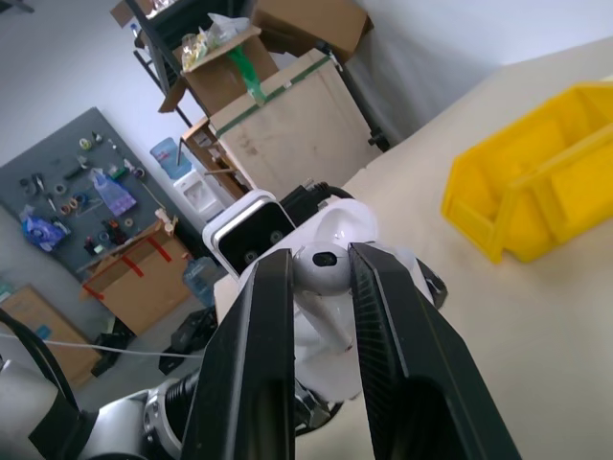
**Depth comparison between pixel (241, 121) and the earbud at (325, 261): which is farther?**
pixel (241, 121)

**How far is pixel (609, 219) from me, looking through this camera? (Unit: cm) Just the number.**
32

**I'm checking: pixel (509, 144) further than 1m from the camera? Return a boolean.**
false

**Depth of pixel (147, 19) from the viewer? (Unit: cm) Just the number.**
115

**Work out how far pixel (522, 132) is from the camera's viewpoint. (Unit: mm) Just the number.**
405

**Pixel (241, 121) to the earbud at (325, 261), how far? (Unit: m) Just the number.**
0.97

